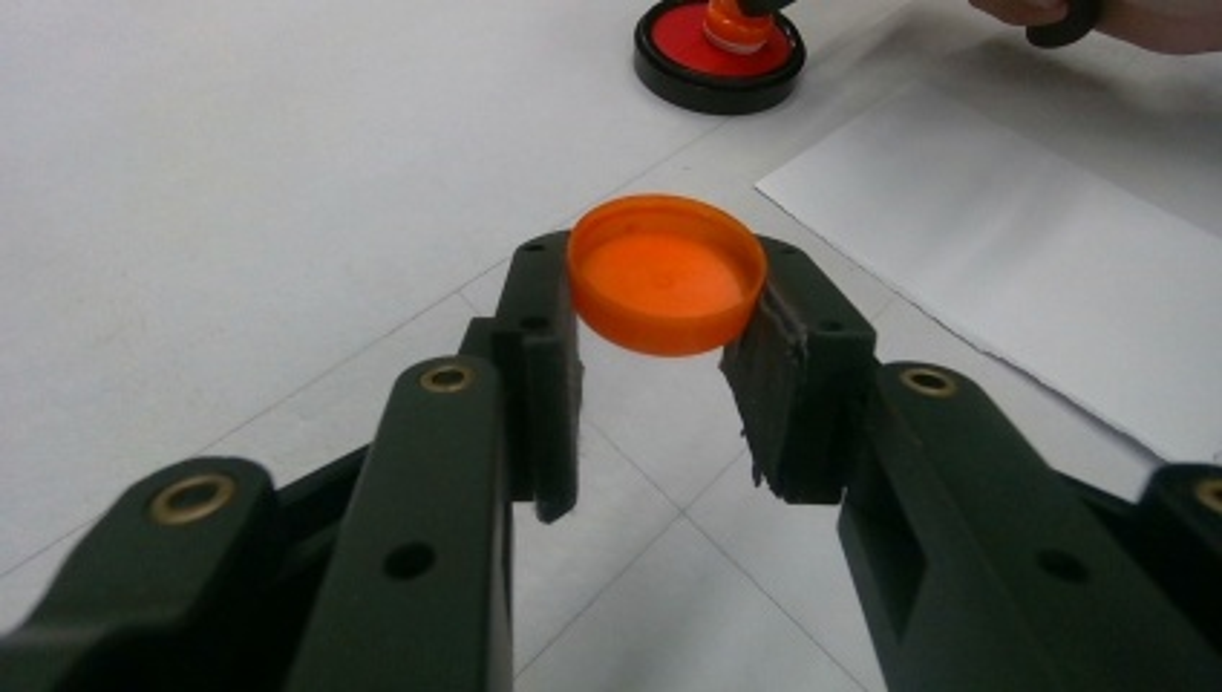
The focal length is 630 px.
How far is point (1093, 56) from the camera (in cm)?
28.4
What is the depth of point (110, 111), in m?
0.224
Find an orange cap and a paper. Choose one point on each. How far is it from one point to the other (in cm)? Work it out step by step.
Orange cap: at (667, 266), depth ≈ 10.7 cm
Paper: at (1070, 278), depth ≈ 20.3 cm
Gap in the image plane ≈ 14.1 cm
Depth gap = 20.3 − 10.7 = 9.6 cm
Distance = √(gap in the image plane² + depth gap²) = √(14.1² + 9.6²) = 17.1 cm
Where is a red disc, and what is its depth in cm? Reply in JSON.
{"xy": [681, 41], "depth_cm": 24.8}
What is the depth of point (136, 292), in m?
0.180
